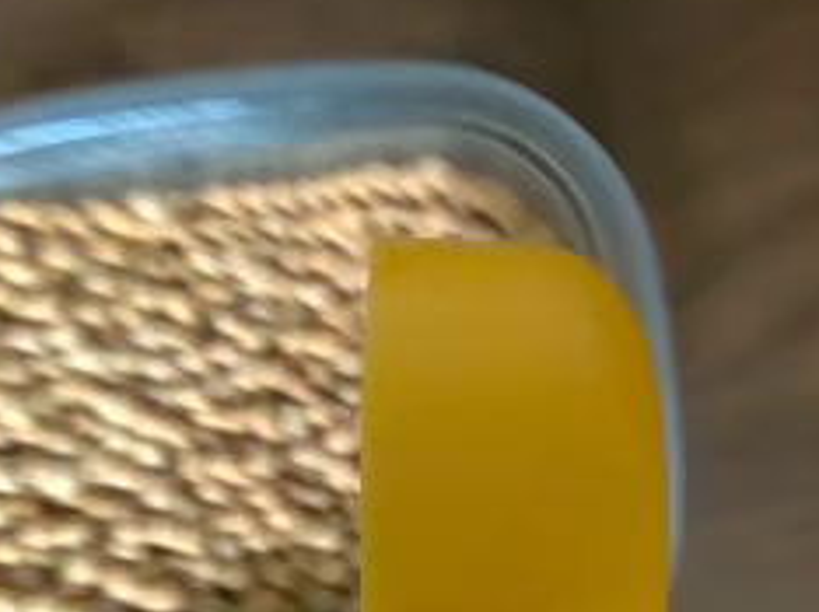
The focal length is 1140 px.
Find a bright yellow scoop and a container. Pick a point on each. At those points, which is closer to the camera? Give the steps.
Bright yellow scoop: at (516, 473), depth ≈ 11.4 cm
Container: at (292, 120), depth ≈ 19.7 cm
Comparison: 11.4 < 19.7
Closer to the camera: bright yellow scoop
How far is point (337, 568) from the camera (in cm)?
23.0
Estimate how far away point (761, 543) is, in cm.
26.6
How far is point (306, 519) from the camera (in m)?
0.230
